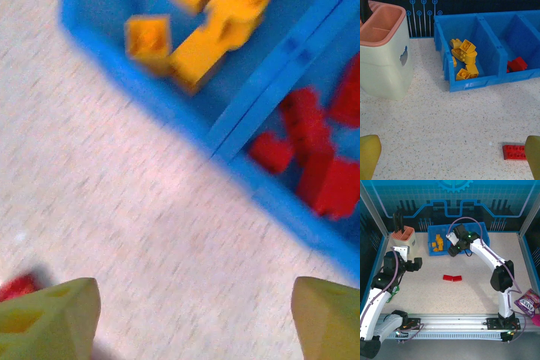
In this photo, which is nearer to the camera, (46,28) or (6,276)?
(6,276)

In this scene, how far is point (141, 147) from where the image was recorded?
27.0 cm

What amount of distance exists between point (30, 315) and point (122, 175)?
199mm

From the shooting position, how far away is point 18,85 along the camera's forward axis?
0.27 meters

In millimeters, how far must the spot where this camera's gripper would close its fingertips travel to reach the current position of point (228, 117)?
124

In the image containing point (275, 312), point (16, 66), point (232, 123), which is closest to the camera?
point (232, 123)

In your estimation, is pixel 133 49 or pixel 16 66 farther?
pixel 16 66

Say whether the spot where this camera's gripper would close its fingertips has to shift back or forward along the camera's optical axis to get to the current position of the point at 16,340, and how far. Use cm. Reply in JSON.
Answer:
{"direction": "back", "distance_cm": 3.4}

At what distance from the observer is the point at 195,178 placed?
0.27 metres

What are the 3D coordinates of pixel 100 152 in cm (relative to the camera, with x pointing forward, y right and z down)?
(26.8, -7.2, -2.5)

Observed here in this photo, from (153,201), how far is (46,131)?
11.5cm

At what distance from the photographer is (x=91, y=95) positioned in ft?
0.90

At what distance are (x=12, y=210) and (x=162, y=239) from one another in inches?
5.26

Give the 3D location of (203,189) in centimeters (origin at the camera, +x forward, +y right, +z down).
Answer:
(26.7, 2.2, 0.9)

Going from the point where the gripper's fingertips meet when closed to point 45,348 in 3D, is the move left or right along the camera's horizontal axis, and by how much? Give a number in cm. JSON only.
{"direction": "left", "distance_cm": 3.3}

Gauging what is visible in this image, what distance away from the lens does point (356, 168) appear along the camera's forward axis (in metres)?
0.21

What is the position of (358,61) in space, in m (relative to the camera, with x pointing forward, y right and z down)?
(0.260, 0.163, -0.108)

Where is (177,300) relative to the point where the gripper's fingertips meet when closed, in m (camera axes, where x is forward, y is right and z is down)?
(0.162, -0.007, 0.070)

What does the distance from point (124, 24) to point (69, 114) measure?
96 mm

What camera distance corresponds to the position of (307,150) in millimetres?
250

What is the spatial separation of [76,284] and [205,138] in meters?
0.15

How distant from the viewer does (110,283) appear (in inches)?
10.04

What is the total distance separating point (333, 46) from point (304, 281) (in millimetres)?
280

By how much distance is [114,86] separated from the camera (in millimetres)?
276

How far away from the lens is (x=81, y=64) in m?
0.28

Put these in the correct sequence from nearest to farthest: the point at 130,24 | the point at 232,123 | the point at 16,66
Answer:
the point at 232,123, the point at 130,24, the point at 16,66

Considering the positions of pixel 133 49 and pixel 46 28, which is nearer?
pixel 133 49
